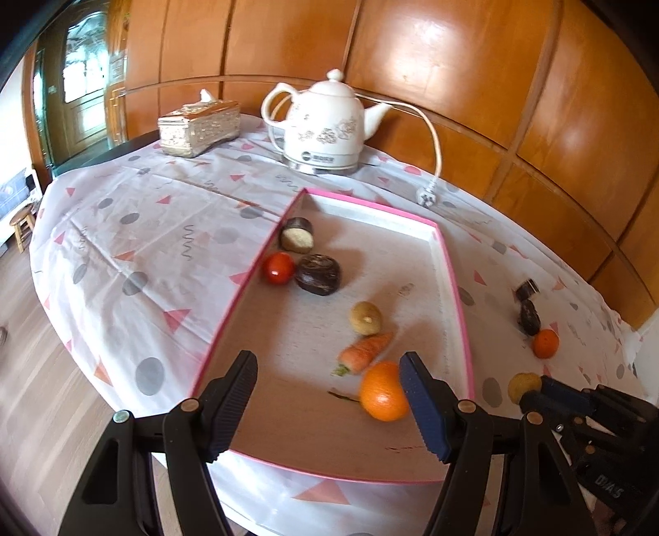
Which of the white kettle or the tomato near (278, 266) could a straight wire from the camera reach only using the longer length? the white kettle
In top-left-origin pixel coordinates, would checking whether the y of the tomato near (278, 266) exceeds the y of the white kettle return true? yes
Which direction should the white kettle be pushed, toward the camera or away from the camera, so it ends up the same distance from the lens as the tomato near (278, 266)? toward the camera
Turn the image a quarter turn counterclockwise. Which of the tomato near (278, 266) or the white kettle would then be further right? the tomato
